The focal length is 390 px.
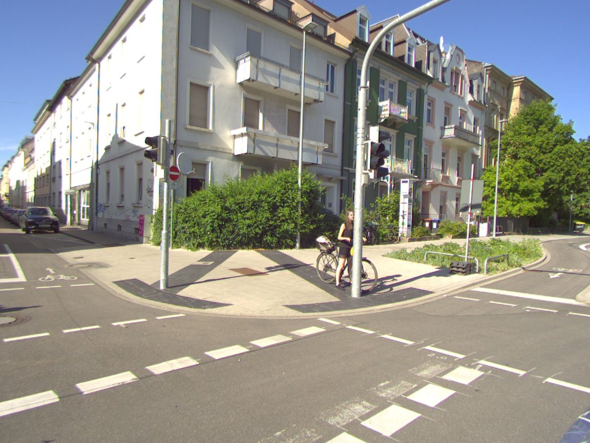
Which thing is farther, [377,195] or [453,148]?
[453,148]

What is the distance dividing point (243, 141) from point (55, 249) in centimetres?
940

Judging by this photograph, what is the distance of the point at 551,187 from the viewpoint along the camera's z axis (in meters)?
40.8

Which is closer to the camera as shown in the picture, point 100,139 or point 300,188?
point 300,188

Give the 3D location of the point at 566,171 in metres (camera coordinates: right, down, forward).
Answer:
(23.95, -4.25, 35.91)

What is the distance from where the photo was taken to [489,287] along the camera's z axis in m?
9.44

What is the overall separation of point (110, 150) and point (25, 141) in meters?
65.8

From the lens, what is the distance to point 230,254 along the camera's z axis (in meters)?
13.5

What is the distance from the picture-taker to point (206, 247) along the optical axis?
598 inches

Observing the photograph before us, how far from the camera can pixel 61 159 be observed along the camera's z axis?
38.1 metres

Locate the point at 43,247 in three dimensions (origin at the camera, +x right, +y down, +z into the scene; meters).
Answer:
(-10.84, 1.08, 16.40)

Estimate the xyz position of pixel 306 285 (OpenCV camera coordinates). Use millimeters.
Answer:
(255, 1391, 8910)

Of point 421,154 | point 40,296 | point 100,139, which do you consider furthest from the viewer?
point 421,154

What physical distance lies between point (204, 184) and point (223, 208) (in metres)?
4.39

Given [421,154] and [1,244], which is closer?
[1,244]

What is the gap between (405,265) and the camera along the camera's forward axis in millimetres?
12036

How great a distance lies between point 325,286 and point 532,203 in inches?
1257

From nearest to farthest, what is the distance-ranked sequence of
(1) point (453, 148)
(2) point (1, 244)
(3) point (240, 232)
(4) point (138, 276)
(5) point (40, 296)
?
1. (5) point (40, 296)
2. (4) point (138, 276)
3. (3) point (240, 232)
4. (2) point (1, 244)
5. (1) point (453, 148)

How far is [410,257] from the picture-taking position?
45.3ft

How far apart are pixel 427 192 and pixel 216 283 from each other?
28.7 meters

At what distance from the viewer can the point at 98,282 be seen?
8.92 metres

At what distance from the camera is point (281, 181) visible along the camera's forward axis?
15788 millimetres

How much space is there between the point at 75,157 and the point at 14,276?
2724 cm
